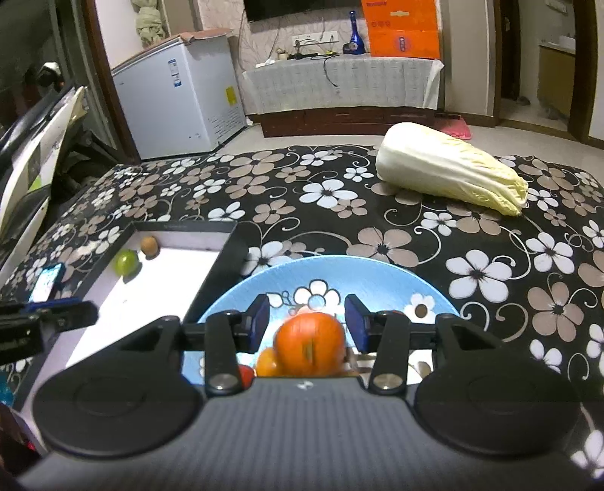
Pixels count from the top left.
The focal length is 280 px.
closest to lens, pixel (x=369, y=21) or pixel (x=193, y=48): pixel (x=369, y=21)
real distance pixel (x=325, y=89) to pixel (x=246, y=93): 0.84m
camera distance difference pixel (x=325, y=89) vs pixel (x=68, y=252): 1.17m
